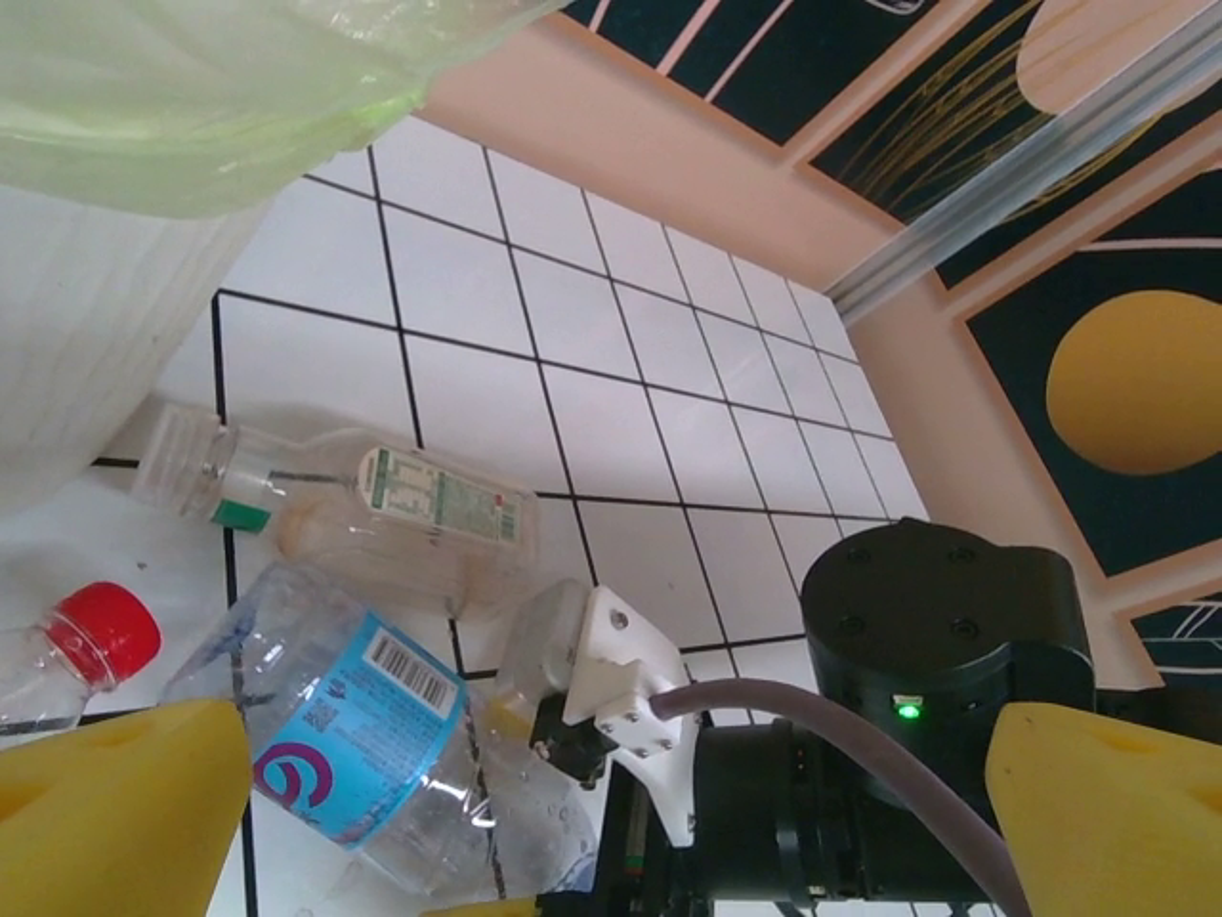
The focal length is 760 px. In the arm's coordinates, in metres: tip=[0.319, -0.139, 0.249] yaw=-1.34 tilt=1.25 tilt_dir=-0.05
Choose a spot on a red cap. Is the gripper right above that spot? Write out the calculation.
Red cap: pixel (104, 629)
Where the gripper would land: below the picture
Error right in the picture ≈ -0.047 m
Error up in the picture ≈ 0.074 m
Picture right, in the arm's axes = (cos(yaw), sin(yaw)) = (cos(-1.34), sin(-1.34)) = (0.229, -0.973)
Picture up, in the arm's axes = (-sin(yaw), cos(yaw)) = (0.973, 0.229)
Move = error right × picture right + error up × picture up = -0.047 × (0.229, -0.973) + 0.074 × (0.973, 0.229) = (0.061, 0.063) m
New position = tip + move = (0.319, -0.139) + (0.061, 0.063) = (0.380, -0.076) m
Length of the move = √(0.061² + 0.063²) = 0.088 m
Lined up (within 0.02 m)? 0.088 ≥ 0.02, so no
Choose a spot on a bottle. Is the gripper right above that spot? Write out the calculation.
Bottle: pixel (375, 746)
Where the gripper would land: below the picture
Error right in the picture ≈ 0.039 m
Error up in the picture ≈ 0.051 m
Picture right, in the arm's axes = (cos(yaw), sin(yaw)) = (cos(-1.34), sin(-1.34)) = (0.229, -0.973)
Picture up, in the arm's axes = (-sin(yaw), cos(yaw)) = (0.973, 0.229)
Move = error right × picture right + error up × picture up = 0.039 × (0.229, -0.973) + 0.051 × (0.973, 0.229) = (0.059, -0.026) m
New position = tip + move = (0.319, -0.139) + (0.059, -0.026) = (0.378, -0.165) m
Length of the move = √(0.059² + (-0.026)²) = 0.064 m
Lined up (within 0.02 m)? 0.064 ≥ 0.02, so no
